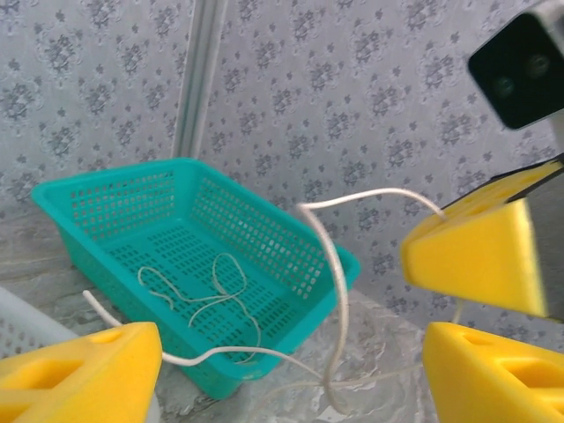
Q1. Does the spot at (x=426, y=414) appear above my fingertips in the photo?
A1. No.

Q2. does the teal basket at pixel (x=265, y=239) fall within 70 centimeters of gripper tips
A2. Yes.

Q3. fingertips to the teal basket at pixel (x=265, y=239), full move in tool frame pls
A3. 3.8 centimeters to the left / 19.7 centimeters down / 39.6 centimeters forward.

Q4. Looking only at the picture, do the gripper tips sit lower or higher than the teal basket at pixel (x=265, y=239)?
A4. Lower.

